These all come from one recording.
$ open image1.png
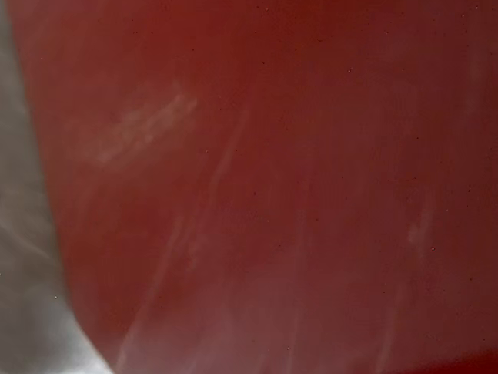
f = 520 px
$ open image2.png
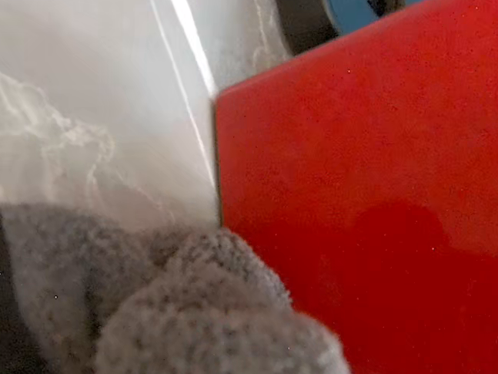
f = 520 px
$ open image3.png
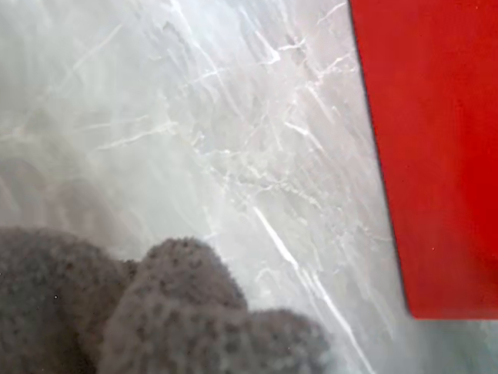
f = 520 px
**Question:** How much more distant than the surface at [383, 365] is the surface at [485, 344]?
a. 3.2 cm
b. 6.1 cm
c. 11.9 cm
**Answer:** b

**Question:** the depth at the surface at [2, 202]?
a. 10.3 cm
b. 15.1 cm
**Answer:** b

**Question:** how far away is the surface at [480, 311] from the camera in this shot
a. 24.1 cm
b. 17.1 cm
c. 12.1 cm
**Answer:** a

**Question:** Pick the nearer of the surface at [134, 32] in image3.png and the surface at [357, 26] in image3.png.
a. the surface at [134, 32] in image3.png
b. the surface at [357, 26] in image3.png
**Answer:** a

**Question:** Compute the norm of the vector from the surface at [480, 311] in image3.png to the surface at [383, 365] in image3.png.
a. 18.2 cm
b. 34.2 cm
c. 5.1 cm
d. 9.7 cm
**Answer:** c

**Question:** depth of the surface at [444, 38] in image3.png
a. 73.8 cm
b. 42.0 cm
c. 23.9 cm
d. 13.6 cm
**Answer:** c

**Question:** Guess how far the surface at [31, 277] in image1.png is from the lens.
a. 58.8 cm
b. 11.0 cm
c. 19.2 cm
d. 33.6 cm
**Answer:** b

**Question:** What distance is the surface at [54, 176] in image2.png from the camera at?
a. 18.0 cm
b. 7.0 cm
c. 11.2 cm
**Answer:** c

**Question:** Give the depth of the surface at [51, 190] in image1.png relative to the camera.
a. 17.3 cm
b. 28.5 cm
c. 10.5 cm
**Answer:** c

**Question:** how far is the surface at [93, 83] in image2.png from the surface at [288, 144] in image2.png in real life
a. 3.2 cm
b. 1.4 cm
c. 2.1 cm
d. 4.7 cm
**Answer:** d

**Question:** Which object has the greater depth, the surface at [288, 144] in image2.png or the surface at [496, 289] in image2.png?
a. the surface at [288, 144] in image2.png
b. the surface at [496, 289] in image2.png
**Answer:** a

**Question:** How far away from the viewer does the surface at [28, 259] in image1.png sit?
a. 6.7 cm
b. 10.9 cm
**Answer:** b

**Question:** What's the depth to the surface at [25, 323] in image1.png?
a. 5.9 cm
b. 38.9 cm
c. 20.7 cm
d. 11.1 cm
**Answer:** d

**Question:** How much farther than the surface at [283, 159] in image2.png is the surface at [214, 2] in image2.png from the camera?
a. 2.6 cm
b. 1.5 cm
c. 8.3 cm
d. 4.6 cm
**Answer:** a

